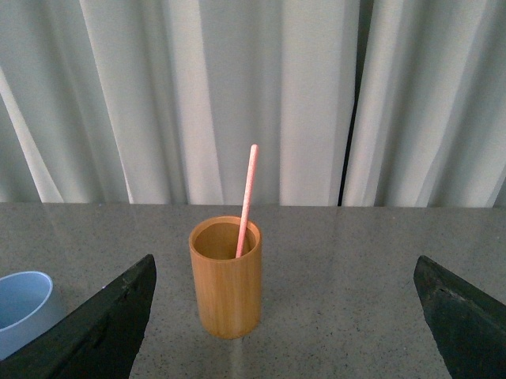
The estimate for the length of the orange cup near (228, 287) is 145 mm.
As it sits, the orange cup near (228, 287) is 128 mm tall.
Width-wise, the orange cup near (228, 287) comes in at 75 mm.
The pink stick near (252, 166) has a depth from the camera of 364 mm.
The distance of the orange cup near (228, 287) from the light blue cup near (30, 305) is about 231 mm.
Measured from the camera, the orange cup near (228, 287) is 334 mm away.
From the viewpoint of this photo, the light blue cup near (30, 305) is 357 mm away.
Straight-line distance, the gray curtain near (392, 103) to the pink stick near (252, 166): 335 mm.
